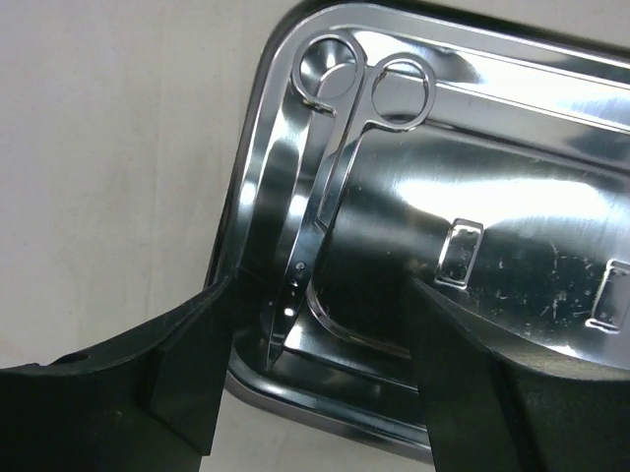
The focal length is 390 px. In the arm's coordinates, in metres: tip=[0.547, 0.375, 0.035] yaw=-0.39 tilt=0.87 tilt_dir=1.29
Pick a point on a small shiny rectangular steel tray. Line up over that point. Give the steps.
Small shiny rectangular steel tray: pixel (443, 147)
Where the gripper would land: (321, 286)
Offset right in the picture ≈ 0.047 m
Offset up in the picture ≈ 0.054 m
Picture right, in the arm's axes = (cos(yaw), sin(yaw)) = (cos(-0.39), sin(-0.39)) = (0.925, -0.380)
Picture up, in the arm's axes = (-sin(yaw), cos(yaw)) = (0.380, 0.925)
Move = offset right · picture right + offset up · picture up = 0.047 · (0.925, -0.380) + 0.054 · (0.380, 0.925) = (0.064, 0.032) m
Goal = tip + move = (0.547, 0.375) + (0.064, 0.032) = (0.611, 0.407) m
Length of the move = √(0.064² + 0.032²) = 0.072 m
Lined up before moving (within 0.02 m)? 0.072 ≥ 0.02, so no
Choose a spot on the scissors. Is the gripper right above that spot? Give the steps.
Scissors: pixel (352, 110)
Where the gripper would land: (321, 286)
Offset right in the picture ≈ 0.013 m
Offset up in the picture ≈ 0.068 m
Picture right, in the arm's axes = (cos(yaw), sin(yaw)) = (cos(-0.39), sin(-0.39)) = (0.925, -0.380)
Picture up, in the arm's axes = (-sin(yaw), cos(yaw)) = (0.380, 0.925)
Move = offset right · picture right + offset up · picture up = 0.013 · (0.925, -0.380) + 0.068 · (0.380, 0.925) = (0.038, 0.058) m
Goal = tip + move = (0.547, 0.375) + (0.038, 0.058) = (0.585, 0.433) m
Length of the move = √(0.038² + 0.058²) = 0.069 m
Lined up (within 0.02 m)? 0.069 ≥ 0.02, so no
